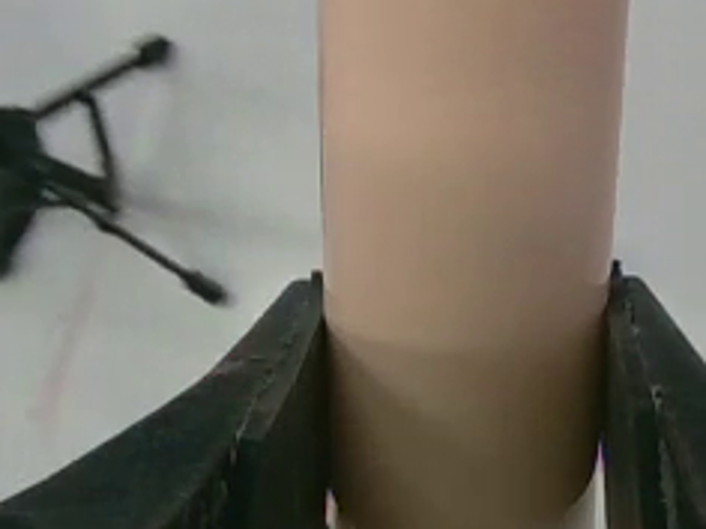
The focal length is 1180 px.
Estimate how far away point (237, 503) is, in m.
0.085
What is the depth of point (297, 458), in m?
0.106
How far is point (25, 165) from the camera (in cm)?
55.7
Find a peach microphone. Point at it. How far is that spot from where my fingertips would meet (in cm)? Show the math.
Where the fingertips would meet: at (474, 299), depth: about 14.9 cm
Peach microphone: at (468, 138), depth: about 11.1 cm
Ahead = object depth - fingertip depth = 11.1 - 14.9 = -3.8 cm
Right of the fingertips: about 0.1 cm
Down from the fingertips: about -2.0 cm
Straight-line distance = sqrt(ahead^2 + right^2 + down^2) = sqrt((-3.8)^2 + 0.1^2 + (-2.0)^2) = 4.3 cm
